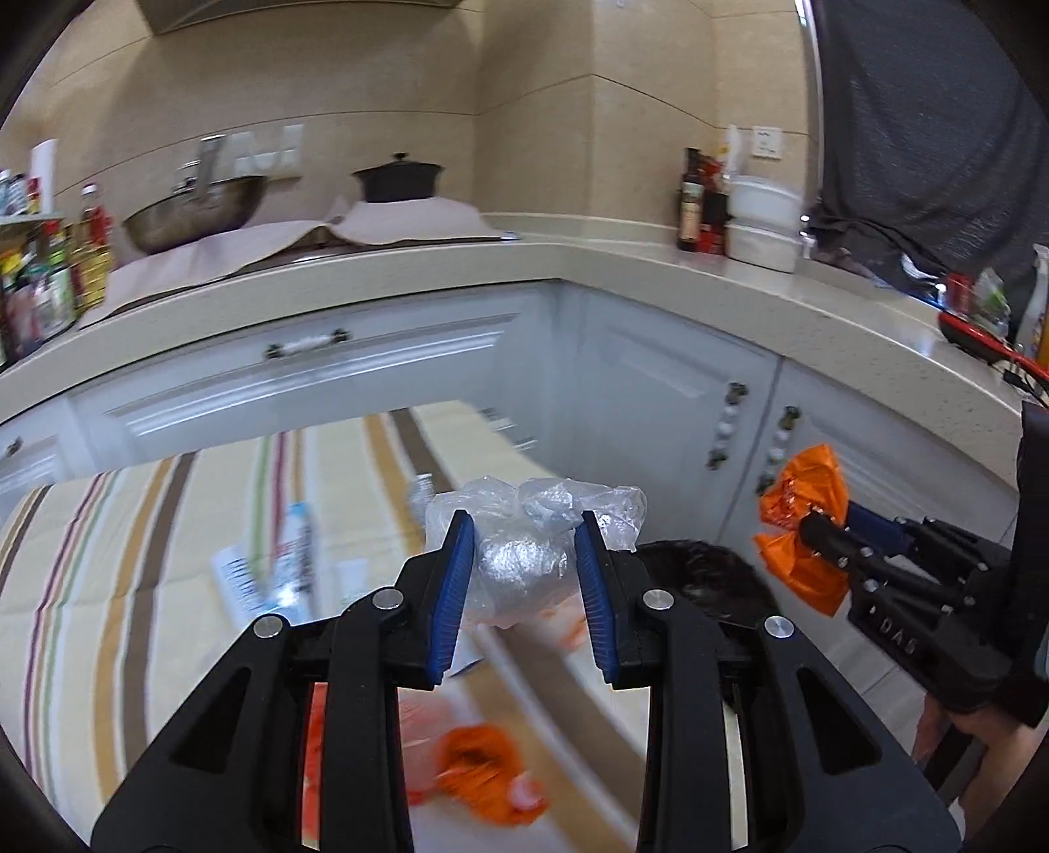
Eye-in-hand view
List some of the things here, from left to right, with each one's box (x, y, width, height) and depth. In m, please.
black cooking pot: [353, 153, 90, 50]; 0.660 m
white plastic container: [726, 221, 76, 52]; 0.683 m
white plastic container: [728, 175, 75, 62]; 0.626 m

